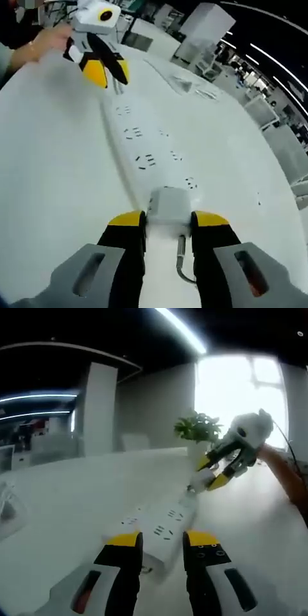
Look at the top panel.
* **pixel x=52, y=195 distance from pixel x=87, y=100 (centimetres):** 17.6
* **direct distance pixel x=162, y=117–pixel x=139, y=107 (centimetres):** 8.2
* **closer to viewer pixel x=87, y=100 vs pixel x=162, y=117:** pixel x=87, y=100
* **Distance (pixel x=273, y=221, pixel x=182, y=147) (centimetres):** 37.3
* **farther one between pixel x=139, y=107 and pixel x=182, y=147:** pixel x=182, y=147
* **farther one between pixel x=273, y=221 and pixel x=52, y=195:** pixel x=273, y=221
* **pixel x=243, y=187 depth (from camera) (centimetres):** 30.3
